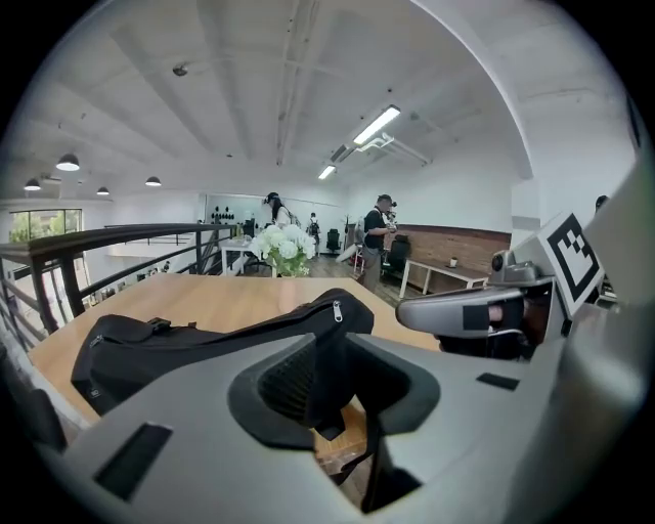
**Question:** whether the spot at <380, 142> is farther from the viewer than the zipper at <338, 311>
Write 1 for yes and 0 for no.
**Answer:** 1

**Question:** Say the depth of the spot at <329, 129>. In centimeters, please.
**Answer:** about 289.7 cm

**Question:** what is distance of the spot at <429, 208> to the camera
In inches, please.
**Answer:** about 107.0 in

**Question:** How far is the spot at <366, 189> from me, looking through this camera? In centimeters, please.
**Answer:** about 462.3 cm

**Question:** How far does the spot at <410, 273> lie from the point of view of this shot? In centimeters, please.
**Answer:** about 319.4 cm

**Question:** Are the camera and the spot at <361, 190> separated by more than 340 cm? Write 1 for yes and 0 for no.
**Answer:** 1

